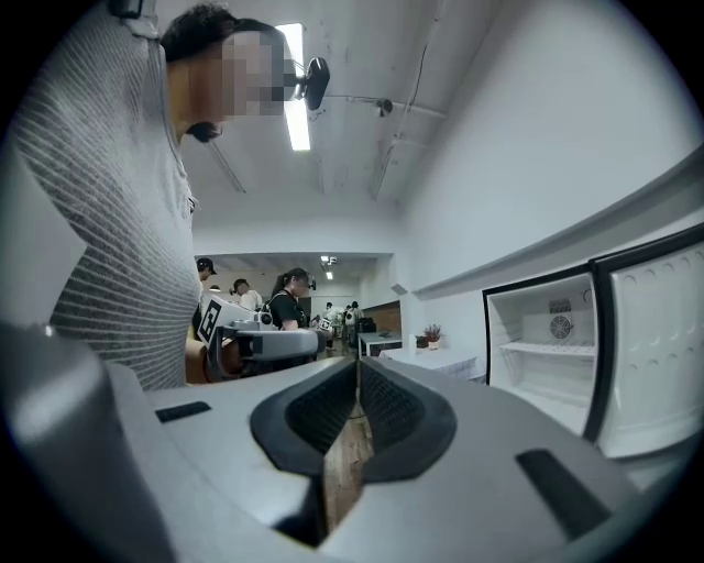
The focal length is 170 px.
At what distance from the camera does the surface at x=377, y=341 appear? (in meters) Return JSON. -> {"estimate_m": 2.7}
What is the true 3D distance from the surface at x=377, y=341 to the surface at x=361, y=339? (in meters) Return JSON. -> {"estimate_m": 0.5}
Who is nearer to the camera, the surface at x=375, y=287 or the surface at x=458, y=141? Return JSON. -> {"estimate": "surface at x=458, y=141"}
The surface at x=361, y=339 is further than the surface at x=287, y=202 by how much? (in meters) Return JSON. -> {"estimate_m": 0.6}
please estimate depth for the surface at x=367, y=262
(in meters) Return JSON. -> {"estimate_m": 4.6}
